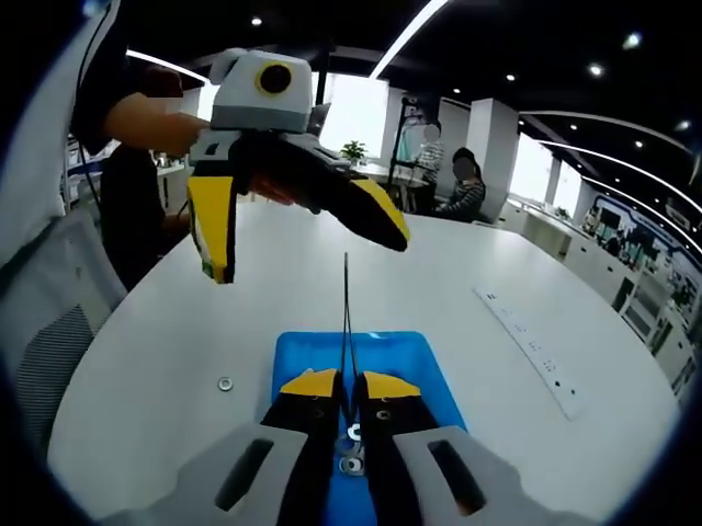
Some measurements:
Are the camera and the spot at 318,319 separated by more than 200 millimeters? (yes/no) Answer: Yes
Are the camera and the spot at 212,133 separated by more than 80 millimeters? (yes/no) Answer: Yes
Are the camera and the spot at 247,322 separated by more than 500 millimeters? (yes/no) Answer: No
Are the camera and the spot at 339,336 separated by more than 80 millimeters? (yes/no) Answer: Yes
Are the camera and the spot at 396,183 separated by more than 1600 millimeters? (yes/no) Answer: Yes
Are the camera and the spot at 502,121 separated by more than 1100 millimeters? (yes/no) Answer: Yes
